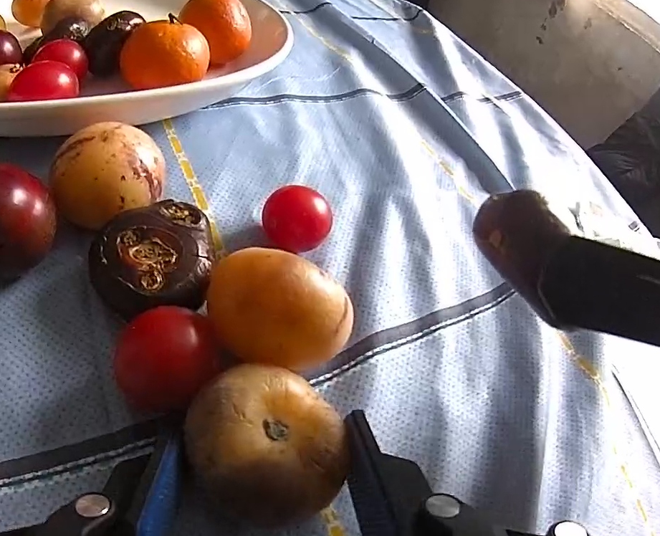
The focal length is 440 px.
Tell me: the dark wrinkled fruit @ (151, 259) or the small tomato @ (298, 217), which is nearer the camera?
dark wrinkled fruit
Tell me: the plum @ (2, 221) or the tan fruit @ (108, 174), which is nearer the camera?
plum
Tell me: the surface at (238, 272) or the brown round fruit @ (266, 452), which is nearer the camera?
brown round fruit @ (266, 452)
Tell me: the surface at (110, 105) or the red tomato @ (165, 355), which is nearer the camera?
red tomato @ (165, 355)
Tell me: the orange fruit @ (280, 309) or the surface at (119, 115), which is nearer the camera?
orange fruit @ (280, 309)
